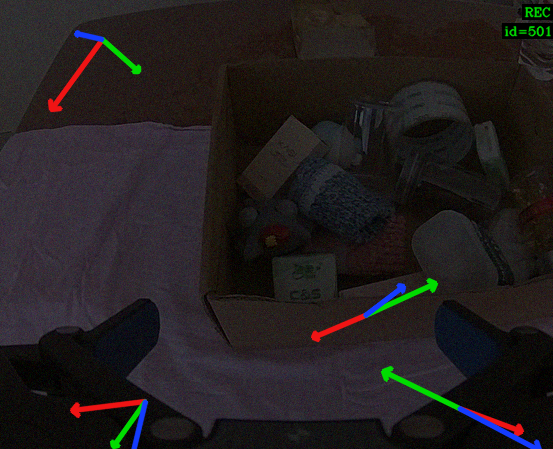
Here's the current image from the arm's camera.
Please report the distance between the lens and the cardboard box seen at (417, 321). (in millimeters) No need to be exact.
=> 266 millimeters
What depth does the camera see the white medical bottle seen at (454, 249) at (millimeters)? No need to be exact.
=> 265 millimeters
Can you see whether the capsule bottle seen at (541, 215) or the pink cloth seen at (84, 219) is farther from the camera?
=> the pink cloth
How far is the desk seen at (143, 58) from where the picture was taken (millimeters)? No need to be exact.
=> 536 millimeters
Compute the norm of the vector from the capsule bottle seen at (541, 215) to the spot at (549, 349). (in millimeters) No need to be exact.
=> 258 millimeters
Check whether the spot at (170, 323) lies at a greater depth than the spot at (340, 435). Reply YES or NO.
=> YES
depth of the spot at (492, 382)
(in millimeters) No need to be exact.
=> 70 millimeters
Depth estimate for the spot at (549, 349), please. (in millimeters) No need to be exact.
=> 79 millimeters
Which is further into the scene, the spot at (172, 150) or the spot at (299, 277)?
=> the spot at (172, 150)
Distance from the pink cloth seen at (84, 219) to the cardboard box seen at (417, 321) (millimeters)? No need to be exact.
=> 313 millimeters
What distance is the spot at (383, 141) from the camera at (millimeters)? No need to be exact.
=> 335 millimeters
